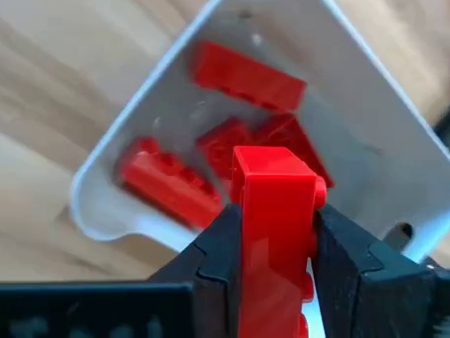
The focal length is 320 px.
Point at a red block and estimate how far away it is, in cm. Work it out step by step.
Location: (229, 71)
Opposite edges: (196, 60), (301, 98)
Size in pixels = √((301 − 196)² + (98 − 60)²) = 112 px
Actual size ≈ 6.7 cm
Distance = focal length × actual size ÷ size in pixels = 320 × 6.7 ÷ 112 = 19.1 cm
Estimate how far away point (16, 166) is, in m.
0.190
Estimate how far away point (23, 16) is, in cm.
16.7
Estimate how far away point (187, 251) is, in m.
0.071
